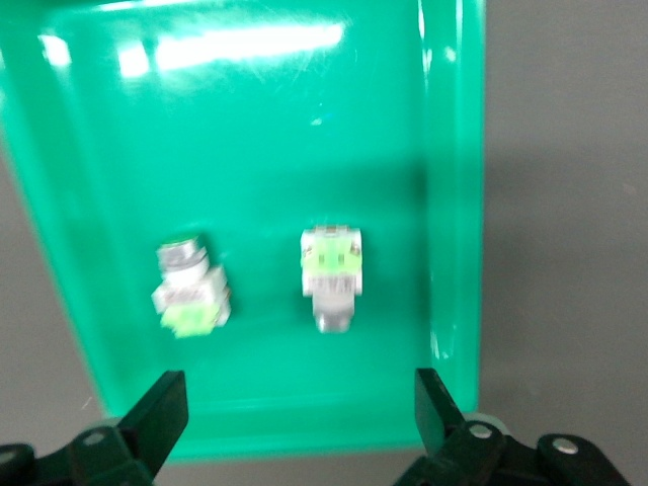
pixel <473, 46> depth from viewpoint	19.6 cm
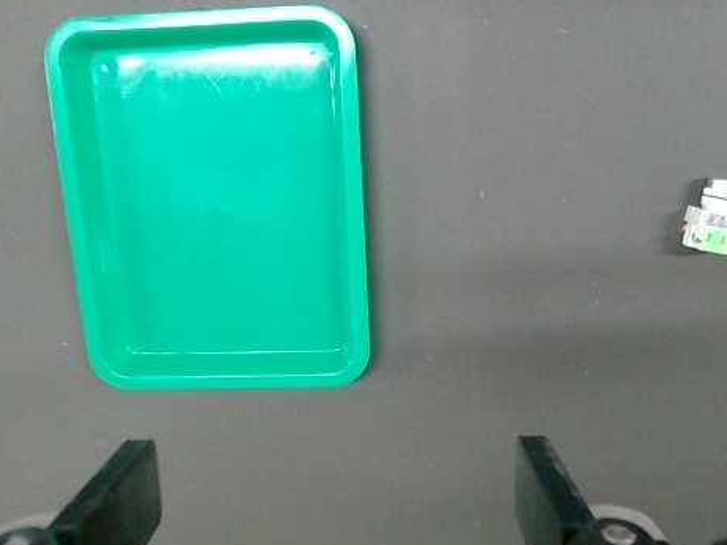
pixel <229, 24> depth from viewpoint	49.9 cm
